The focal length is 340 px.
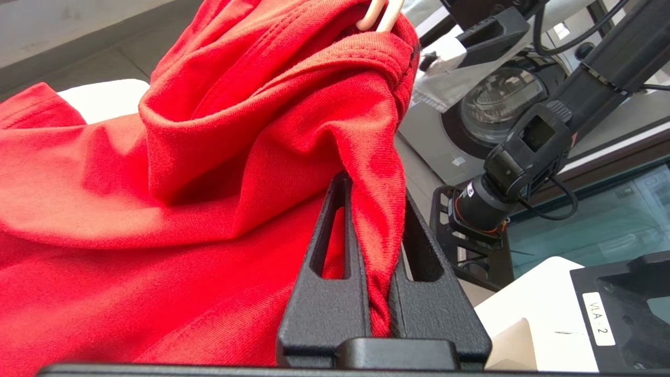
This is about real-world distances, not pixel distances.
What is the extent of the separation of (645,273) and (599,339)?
0.064 m

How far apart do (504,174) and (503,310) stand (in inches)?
8.76

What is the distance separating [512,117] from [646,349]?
1.089m

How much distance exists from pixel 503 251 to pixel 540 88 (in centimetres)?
81.3

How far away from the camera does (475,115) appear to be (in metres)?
1.203

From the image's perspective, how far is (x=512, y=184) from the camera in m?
0.474

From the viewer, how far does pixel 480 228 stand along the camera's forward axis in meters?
0.558

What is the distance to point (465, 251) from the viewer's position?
21.76 inches

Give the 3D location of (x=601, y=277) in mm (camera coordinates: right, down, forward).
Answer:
(210, 66, 262)

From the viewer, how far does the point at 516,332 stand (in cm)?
30.6

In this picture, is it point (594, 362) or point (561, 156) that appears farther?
point (561, 156)

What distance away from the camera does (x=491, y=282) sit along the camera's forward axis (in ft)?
1.690

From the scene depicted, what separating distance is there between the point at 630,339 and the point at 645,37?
27.8 centimetres

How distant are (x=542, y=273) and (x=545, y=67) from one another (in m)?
1.037

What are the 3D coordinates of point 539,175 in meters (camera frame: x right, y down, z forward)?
(0.284, -0.025, 0.461)

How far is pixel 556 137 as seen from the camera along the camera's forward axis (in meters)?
0.407

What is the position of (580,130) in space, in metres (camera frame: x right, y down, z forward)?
(0.292, -0.074, 0.396)

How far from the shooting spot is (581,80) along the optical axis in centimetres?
37.2

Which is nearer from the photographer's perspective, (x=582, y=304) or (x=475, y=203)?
(x=582, y=304)

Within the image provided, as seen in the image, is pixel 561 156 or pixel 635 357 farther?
pixel 561 156

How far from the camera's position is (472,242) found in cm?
56.1
